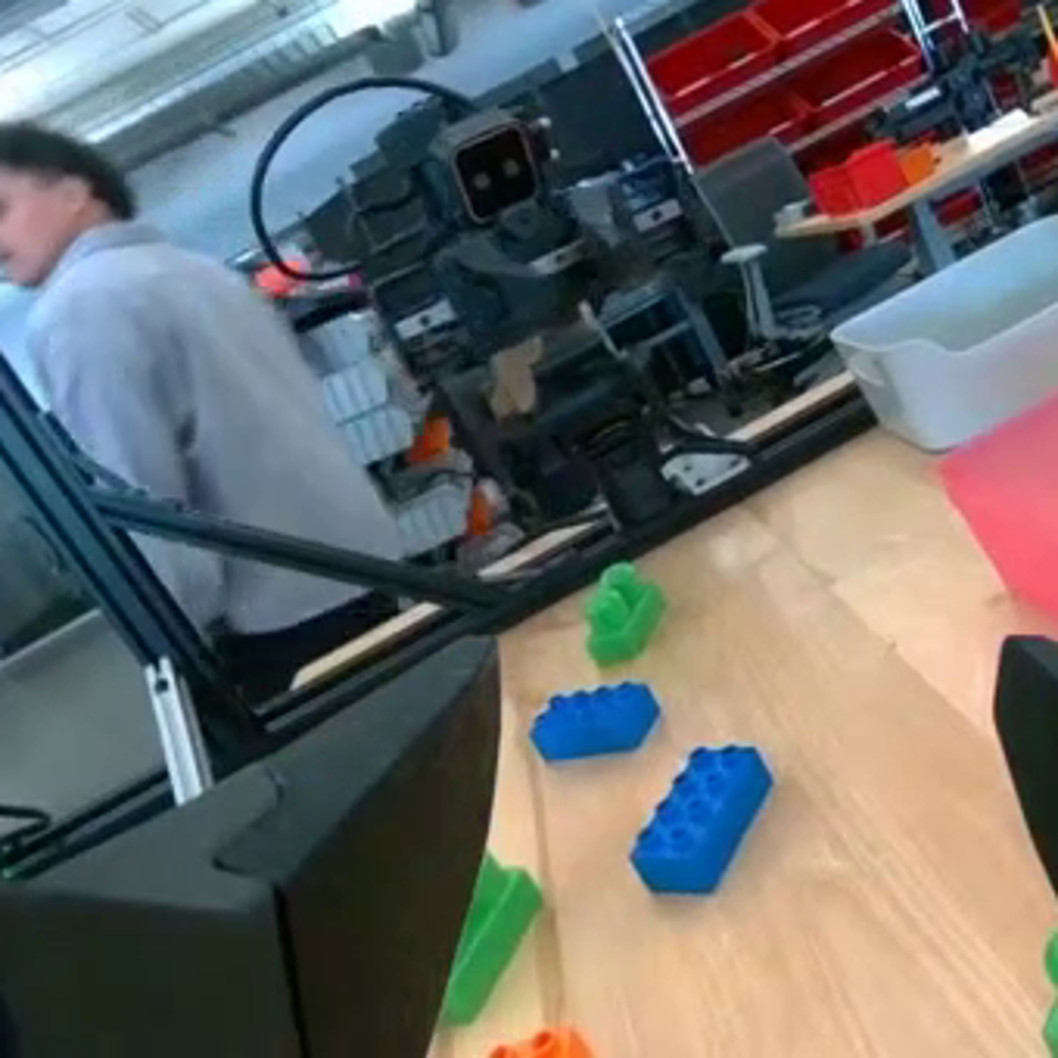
the blue block at column 698, row 826 is the destination; in depth from the camera, the green block at column 630, row 605 goes closer
For the green block at column 630, row 605 versus the blue block at column 698, row 826 in the camera frame, the vertical direction is up.
Horizontal centring requires the blue block at column 698, row 826 to move toward the left.
